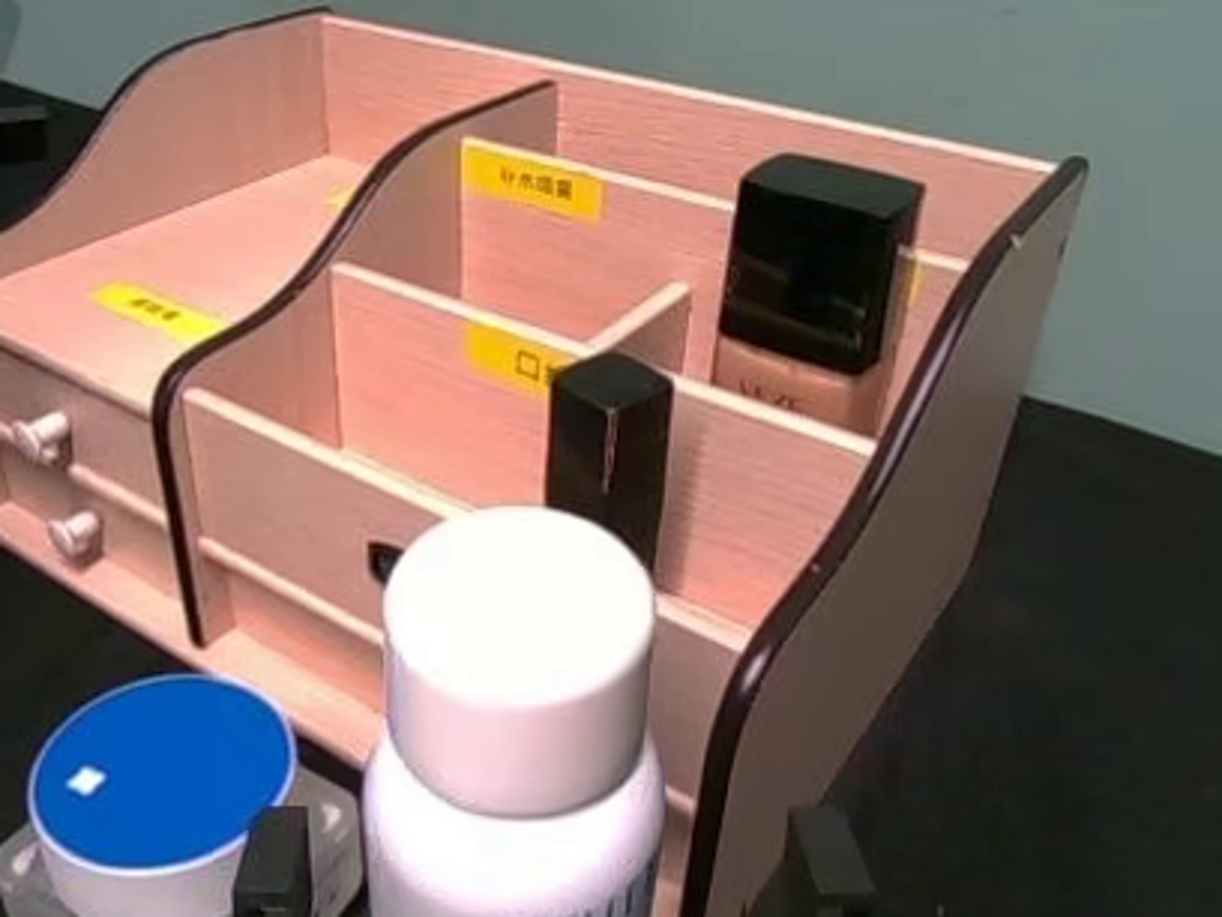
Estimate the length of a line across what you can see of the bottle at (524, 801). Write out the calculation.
True size ≈ 4.1 cm
Edges: (363, 810), (662, 794)
Size in the image = √((662 - 363)² + (810 - 794)²) = 299 px
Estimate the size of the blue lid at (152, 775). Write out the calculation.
True size ≈ 5.2 cm
Edges: (35, 818), (285, 727)
Size in the image = √((285 - 35)² + (818 - 727)²) = 266 px
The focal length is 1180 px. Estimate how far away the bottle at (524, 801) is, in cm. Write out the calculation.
Depth = focal length × true size / size in the image = 1180 × 4.1 / 299 = 16.2 cm
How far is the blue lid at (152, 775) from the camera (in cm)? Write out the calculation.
Depth = focal length × true size / size in the image = 1180 × 5.2 / 266 = 23.1 cm
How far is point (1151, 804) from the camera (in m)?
0.303
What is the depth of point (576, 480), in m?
0.249
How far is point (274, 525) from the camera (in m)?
0.299
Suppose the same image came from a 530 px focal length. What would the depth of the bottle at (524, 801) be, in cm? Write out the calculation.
Depth = focal length × true size / size in the image = 530 × 4.1 / 299 = 7.3 cm
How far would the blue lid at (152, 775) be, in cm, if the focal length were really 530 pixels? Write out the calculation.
Depth = focal length × true size / size in the image = 530 × 5.2 / 266 = 10.4 cm
